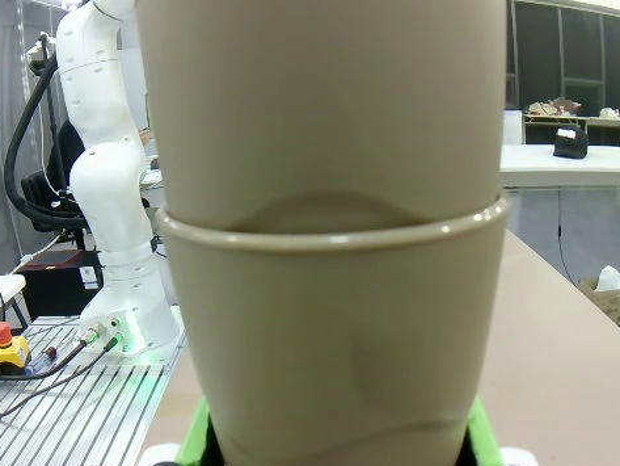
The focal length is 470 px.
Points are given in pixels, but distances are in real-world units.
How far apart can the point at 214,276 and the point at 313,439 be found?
36mm

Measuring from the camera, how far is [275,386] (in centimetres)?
7.9

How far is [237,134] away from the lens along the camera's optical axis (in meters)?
0.067

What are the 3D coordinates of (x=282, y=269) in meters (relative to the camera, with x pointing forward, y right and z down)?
(0.070, -0.004, 0.005)

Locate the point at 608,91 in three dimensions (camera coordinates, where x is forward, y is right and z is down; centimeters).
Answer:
(553.0, 421.7, -205.8)

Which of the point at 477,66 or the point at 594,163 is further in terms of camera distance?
the point at 594,163

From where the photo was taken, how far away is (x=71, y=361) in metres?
0.821

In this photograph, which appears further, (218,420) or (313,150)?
(218,420)

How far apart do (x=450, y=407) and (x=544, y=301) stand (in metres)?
0.654

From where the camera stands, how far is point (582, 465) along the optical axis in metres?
0.341

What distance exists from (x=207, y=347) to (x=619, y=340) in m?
0.622

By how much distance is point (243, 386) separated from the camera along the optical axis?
83mm

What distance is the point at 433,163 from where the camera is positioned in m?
0.068

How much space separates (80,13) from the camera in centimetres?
63.7

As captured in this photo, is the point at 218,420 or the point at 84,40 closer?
the point at 218,420

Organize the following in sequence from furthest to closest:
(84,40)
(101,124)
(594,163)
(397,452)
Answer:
1. (594,163)
2. (101,124)
3. (84,40)
4. (397,452)

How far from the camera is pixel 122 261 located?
810 mm

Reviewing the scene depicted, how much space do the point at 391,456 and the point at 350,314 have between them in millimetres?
36

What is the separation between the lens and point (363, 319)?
0.072m

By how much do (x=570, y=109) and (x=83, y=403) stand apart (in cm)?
657.2

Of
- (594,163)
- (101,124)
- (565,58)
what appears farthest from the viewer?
(565,58)

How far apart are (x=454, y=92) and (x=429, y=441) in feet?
0.220

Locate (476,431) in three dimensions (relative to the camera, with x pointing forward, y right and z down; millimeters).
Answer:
(103, 41, 48)
